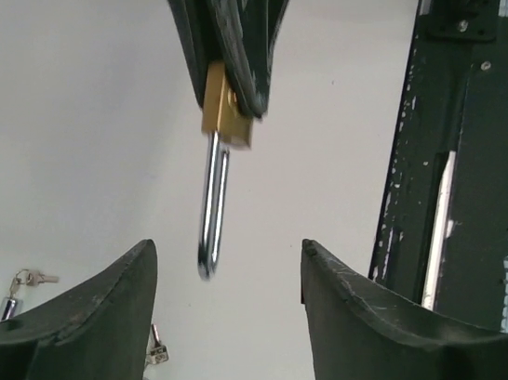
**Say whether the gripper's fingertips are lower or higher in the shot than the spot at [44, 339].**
The gripper's fingertips are higher in the shot.

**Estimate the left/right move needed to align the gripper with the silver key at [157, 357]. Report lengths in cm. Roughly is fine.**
Approximately 8 cm to the left.

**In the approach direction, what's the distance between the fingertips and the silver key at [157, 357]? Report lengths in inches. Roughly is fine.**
2 in.

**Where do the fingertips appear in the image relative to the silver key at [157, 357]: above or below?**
In the image, the fingertips are above the silver key at [157, 357].

